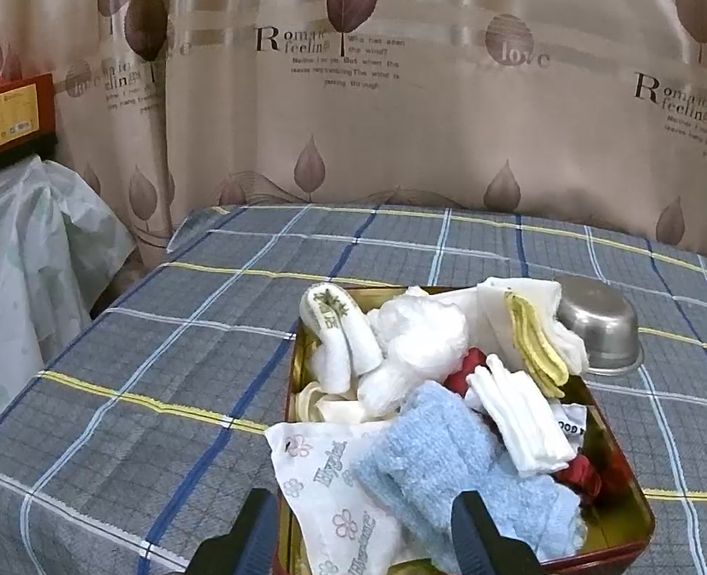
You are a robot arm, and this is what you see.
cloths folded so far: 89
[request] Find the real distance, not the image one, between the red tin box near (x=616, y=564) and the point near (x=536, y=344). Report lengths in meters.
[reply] about 0.123 metres
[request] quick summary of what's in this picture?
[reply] A gold-lined tray full of cloths and other soft items sits on a plaid-covered surface next to a metal bowl, with a patterned curtain behind and dark gripper fingers at the bottom edge.
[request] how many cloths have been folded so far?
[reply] 89 cloths have been folded so far.
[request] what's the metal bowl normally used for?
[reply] It's normally used for holding or serving food.
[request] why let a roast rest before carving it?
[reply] Resting lets the juices settle back into the meat so less runs out when you cut it.
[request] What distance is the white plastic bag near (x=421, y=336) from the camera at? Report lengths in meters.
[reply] about 0.244 metres
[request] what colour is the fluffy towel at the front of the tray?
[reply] light blue
